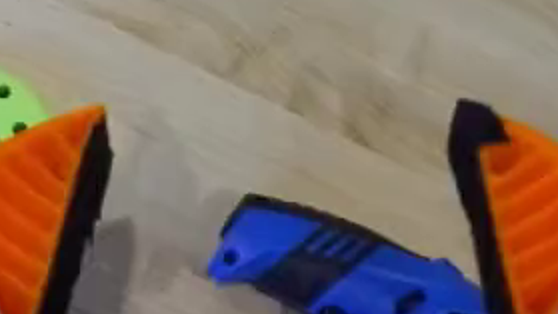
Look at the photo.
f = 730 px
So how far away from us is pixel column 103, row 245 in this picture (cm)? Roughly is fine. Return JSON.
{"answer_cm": 34}
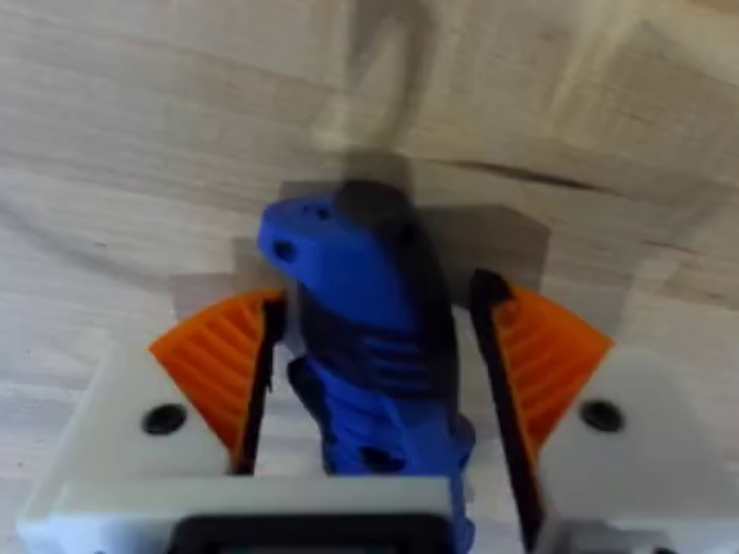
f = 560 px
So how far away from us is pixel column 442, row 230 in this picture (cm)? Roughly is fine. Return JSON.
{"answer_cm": 18}
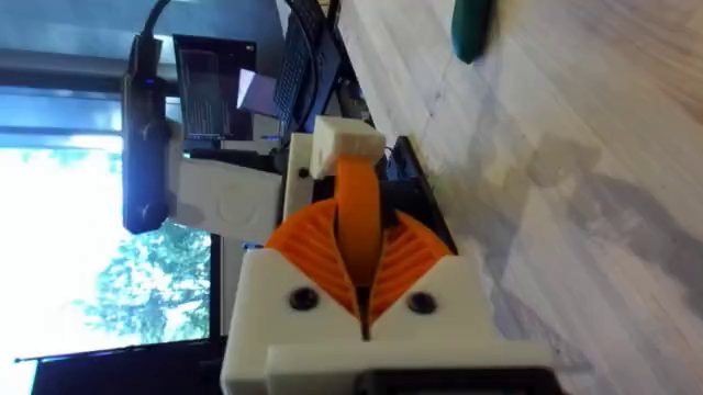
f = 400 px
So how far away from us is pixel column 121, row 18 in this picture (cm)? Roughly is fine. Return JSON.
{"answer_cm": 288}
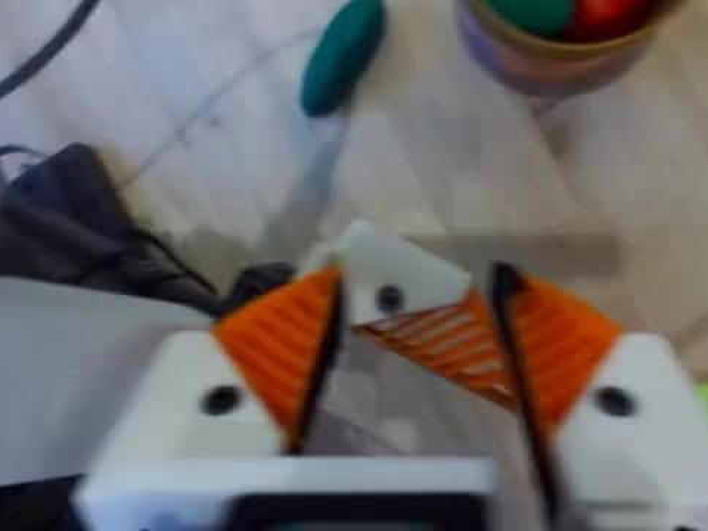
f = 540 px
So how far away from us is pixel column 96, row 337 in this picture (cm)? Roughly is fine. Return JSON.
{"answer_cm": 17}
